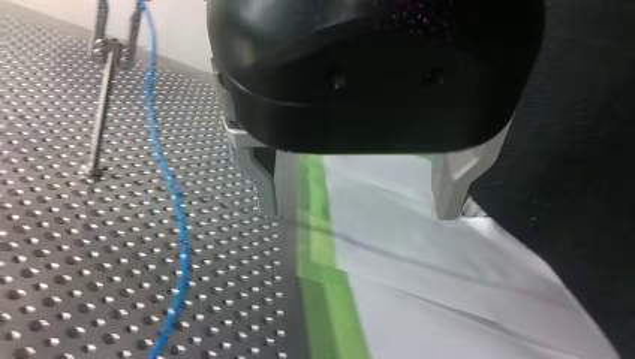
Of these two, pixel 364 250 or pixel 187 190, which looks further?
pixel 364 250

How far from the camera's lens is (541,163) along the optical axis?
0.69 metres

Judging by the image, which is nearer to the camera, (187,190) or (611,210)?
(187,190)

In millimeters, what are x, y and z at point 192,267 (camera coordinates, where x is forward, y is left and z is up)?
(359, 103, -58)

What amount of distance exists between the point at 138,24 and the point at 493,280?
48.0 centimetres

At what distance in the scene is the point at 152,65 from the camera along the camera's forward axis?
27.21 inches

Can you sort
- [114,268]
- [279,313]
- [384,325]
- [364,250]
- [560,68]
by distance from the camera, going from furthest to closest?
[560,68]
[364,250]
[384,325]
[279,313]
[114,268]

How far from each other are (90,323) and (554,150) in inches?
25.20

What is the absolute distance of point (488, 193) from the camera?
75.4cm

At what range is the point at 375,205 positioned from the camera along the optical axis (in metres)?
0.60

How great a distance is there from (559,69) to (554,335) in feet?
1.30

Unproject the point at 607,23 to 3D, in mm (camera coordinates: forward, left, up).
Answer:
(632, -395, 237)

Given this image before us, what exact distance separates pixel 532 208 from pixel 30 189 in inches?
25.35

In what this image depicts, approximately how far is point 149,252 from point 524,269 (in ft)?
1.69

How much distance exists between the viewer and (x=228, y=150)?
555mm

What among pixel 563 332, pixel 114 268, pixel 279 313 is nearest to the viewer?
pixel 114 268

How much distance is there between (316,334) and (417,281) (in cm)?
17.1

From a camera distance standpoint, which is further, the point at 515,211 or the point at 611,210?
the point at 515,211

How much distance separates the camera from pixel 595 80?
638 mm

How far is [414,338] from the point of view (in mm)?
395

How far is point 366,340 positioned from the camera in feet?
1.20

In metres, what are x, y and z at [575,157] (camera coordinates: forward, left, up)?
(0.650, -0.360, 0.051)

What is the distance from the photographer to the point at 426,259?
54.1 centimetres
